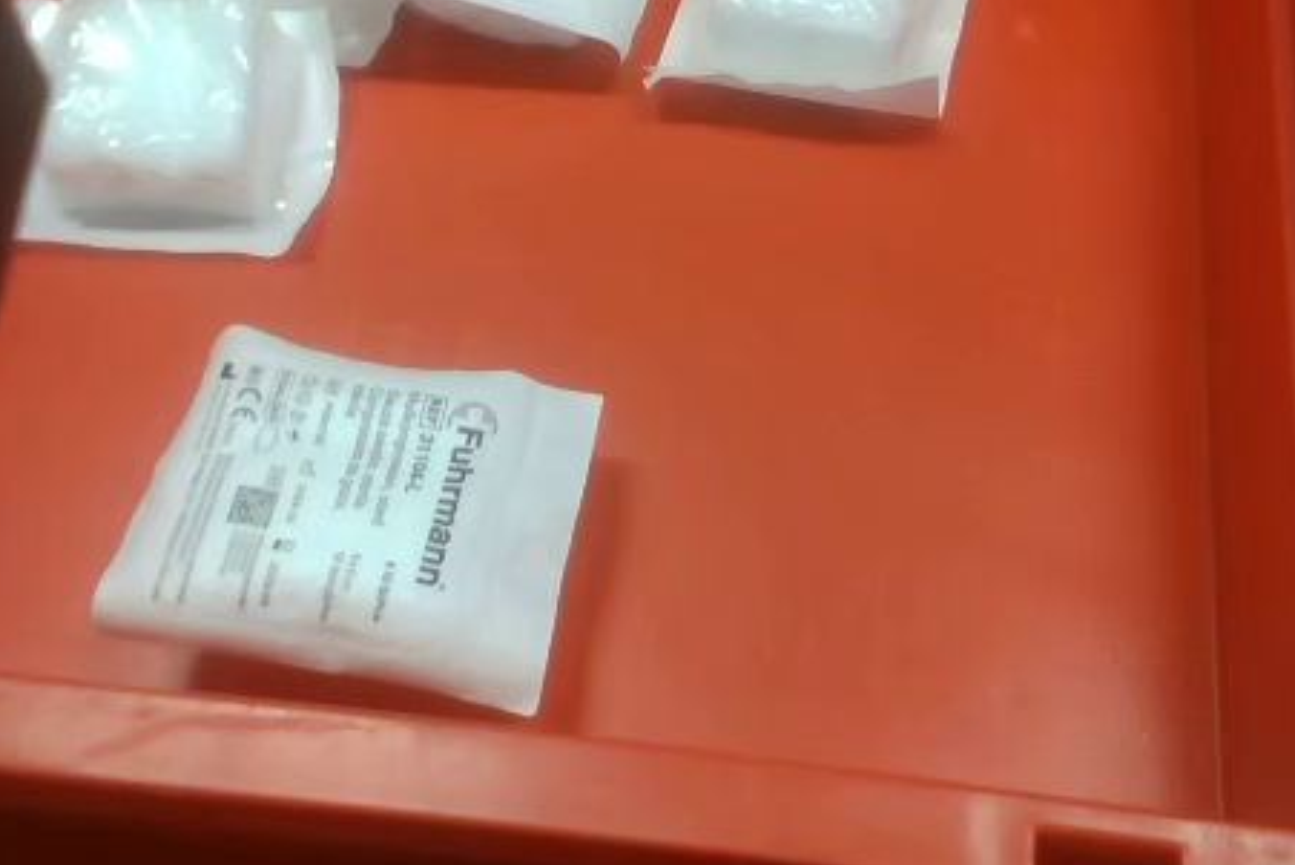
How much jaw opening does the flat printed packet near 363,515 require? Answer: Best guess: 8.4 cm.
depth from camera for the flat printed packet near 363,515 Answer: That's 34.4 cm.
